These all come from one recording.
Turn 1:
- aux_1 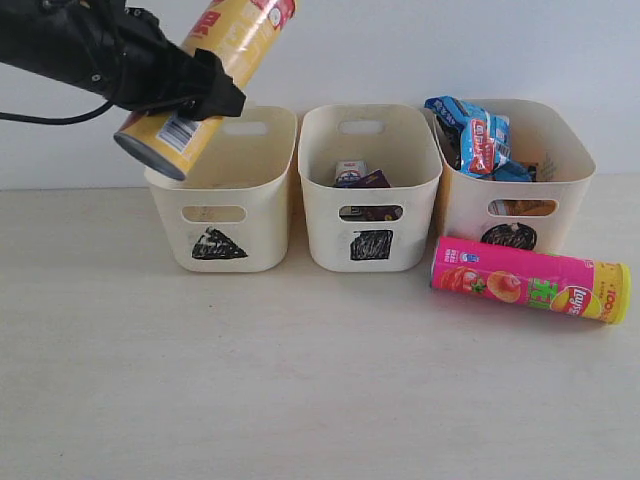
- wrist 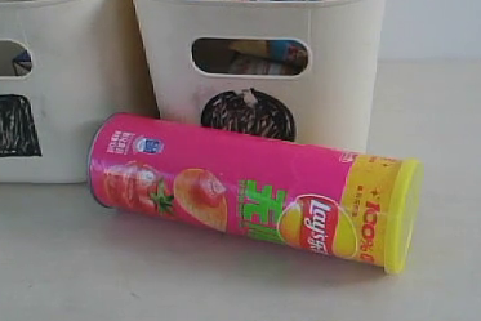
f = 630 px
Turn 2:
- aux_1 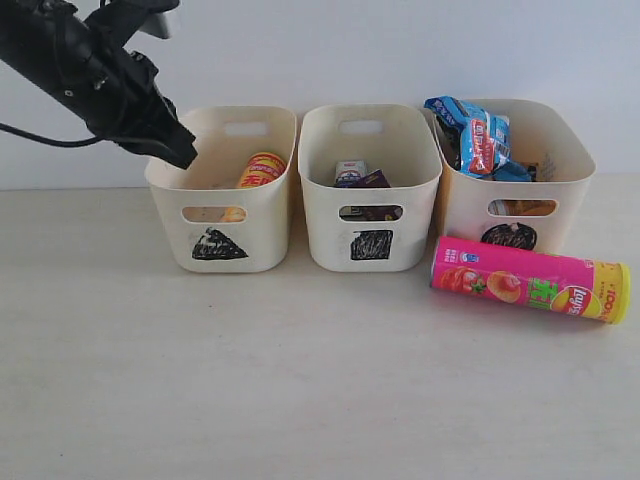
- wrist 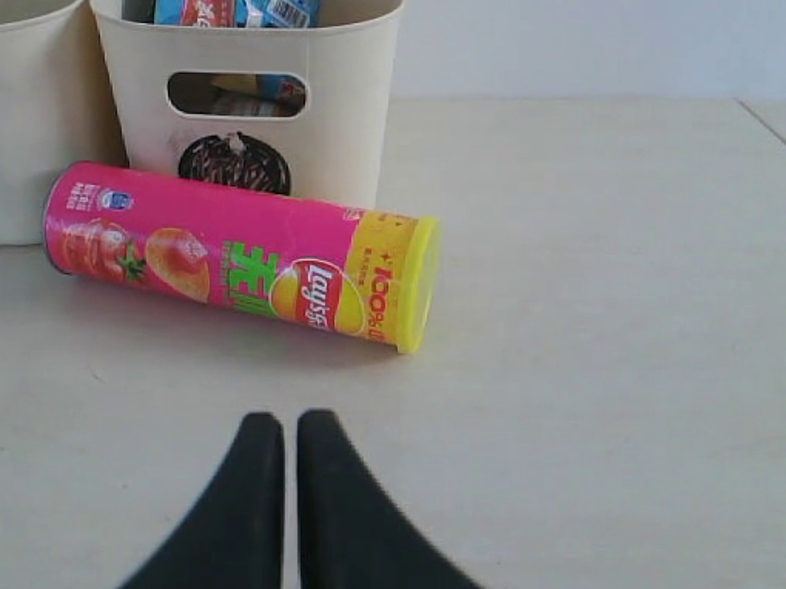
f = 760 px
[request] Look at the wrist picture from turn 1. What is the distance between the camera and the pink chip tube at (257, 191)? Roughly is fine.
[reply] About 38 centimetres.
